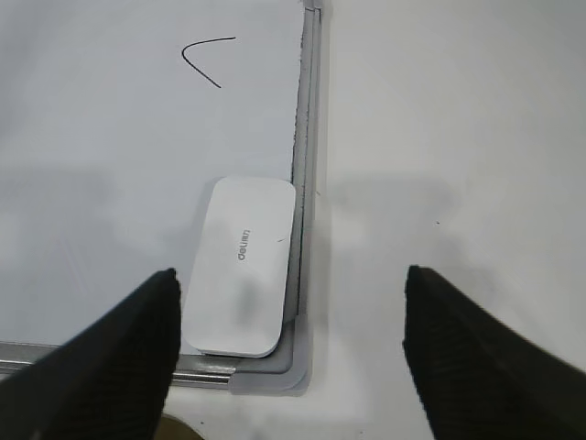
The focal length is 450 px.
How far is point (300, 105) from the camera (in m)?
0.423
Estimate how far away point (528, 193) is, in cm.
37.9
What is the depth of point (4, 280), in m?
0.318
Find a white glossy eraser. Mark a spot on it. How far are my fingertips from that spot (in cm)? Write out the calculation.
Where the fingertips would meet: pixel (290, 297), depth ≈ 12.1 cm
White glossy eraser: pixel (233, 311), depth ≈ 27.6 cm
Forward = object depth - fingertip depth = 27.6 - 12.1 = 15.5 cm
Right of the fingertips ≈ -3.7 cm
Down from the fingertips ≈ 4.1 cm
Total distance = √(forward² + right² + down²) = √(15.5² + (-3.7)² + 4.1²) = 16.5 cm
